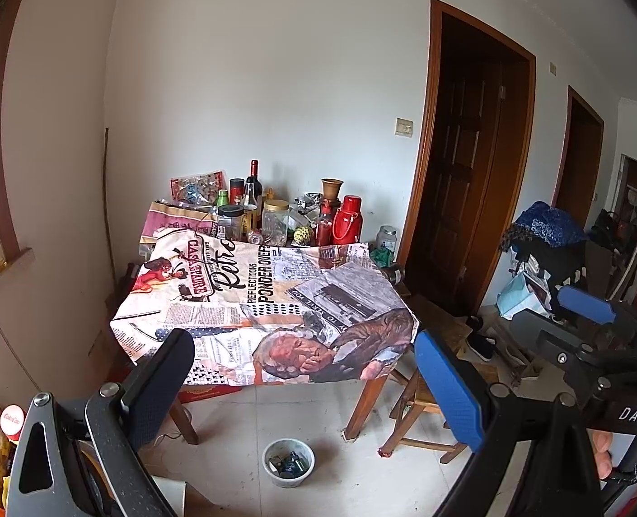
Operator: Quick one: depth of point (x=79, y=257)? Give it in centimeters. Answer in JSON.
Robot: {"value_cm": 83.4}
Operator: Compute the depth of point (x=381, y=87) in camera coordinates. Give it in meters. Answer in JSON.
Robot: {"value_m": 1.062}
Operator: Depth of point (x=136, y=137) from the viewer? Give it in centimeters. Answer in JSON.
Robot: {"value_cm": 95.9}
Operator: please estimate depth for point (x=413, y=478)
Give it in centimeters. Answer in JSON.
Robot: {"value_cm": 83.8}
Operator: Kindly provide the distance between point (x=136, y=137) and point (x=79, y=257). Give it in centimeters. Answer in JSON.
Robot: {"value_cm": 58.5}
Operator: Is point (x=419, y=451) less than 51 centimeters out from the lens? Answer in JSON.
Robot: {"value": false}
